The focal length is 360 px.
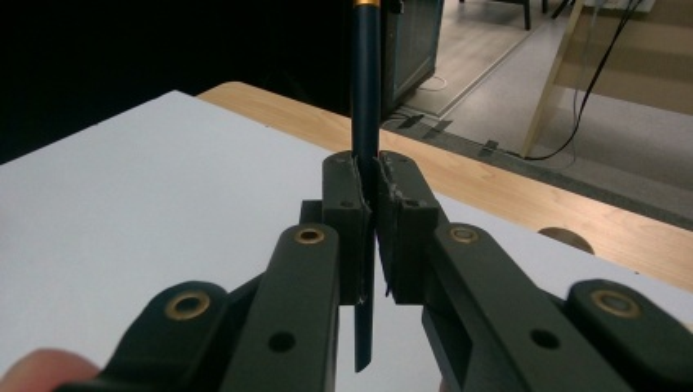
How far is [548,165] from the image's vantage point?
147.0 cm

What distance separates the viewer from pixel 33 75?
815 mm

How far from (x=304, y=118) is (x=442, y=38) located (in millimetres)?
2557

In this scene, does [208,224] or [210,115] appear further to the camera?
[210,115]

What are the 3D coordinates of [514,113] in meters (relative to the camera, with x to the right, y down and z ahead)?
(0.853, -0.417, 1.795)

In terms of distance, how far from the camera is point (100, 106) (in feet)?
3.193

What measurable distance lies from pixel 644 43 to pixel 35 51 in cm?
164.1

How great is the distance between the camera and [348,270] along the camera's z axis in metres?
0.085

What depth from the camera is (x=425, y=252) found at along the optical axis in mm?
83

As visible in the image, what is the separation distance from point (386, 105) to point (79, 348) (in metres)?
1.548

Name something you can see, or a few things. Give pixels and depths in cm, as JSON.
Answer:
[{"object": "rod", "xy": [365, 90], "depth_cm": 9.3}]

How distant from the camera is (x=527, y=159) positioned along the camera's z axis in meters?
1.507

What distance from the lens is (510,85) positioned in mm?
2026

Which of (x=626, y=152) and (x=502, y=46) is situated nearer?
(x=626, y=152)

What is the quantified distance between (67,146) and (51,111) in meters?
0.597

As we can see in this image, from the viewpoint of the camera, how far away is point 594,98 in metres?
1.880

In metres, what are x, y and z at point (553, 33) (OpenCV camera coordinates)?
(1.564, -1.224, 2.659)

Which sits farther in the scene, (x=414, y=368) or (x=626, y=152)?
(x=626, y=152)
